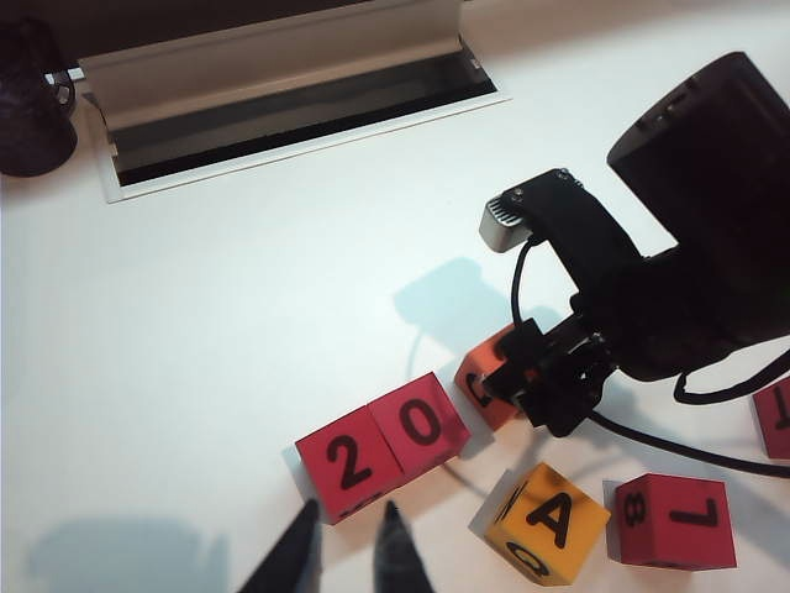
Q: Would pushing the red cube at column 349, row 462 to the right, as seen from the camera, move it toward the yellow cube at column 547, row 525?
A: Yes.
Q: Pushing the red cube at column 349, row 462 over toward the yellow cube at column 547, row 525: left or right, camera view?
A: Right.
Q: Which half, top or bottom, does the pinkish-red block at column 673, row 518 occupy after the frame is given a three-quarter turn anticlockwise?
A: Bottom.
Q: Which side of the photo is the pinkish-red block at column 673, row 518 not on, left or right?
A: Left.
